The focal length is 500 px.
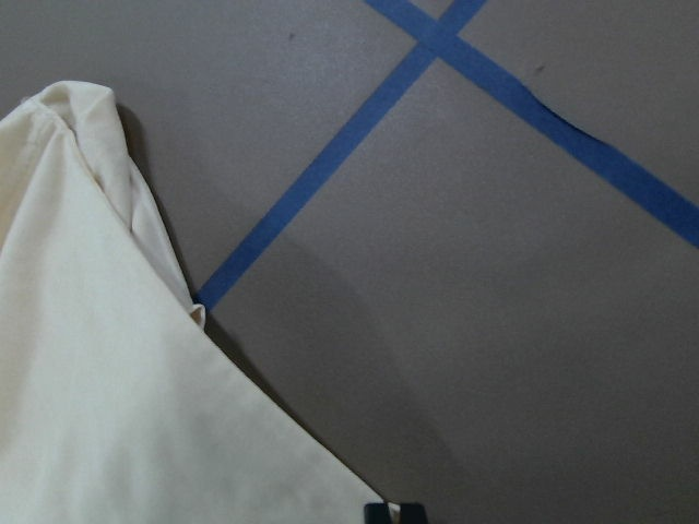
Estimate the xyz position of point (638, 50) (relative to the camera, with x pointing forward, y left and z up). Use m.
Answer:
(0.164, -0.094, 0.068)

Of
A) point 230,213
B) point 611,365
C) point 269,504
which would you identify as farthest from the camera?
point 230,213

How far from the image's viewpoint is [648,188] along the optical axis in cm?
15.6

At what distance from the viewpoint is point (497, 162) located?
0.569 feet

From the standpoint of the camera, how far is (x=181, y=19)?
23.2 centimetres

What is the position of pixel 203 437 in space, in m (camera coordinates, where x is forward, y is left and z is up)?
(0.182, 0.053, -0.064)

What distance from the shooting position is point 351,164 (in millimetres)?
191

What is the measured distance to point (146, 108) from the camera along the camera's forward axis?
230 mm

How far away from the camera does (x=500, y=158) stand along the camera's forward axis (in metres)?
0.173

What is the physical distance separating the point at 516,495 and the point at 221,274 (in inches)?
5.17

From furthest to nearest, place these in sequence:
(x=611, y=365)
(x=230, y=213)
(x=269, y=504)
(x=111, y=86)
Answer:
(x=111, y=86), (x=230, y=213), (x=269, y=504), (x=611, y=365)

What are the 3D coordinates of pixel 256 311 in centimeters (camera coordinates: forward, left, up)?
(19.5, 3.7, -2.0)

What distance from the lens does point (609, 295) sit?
0.155 metres

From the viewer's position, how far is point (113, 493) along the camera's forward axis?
0.610 ft

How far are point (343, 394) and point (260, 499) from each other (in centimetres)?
4.6

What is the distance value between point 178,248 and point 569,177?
0.152 metres

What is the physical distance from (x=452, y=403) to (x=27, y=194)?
7.93 inches

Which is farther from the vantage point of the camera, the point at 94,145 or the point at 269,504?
the point at 94,145

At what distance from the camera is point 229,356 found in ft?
0.642

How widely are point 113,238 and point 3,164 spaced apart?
0.083 m

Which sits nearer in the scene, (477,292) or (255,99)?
(477,292)

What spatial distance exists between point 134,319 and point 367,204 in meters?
0.100

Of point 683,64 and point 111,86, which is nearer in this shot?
point 683,64
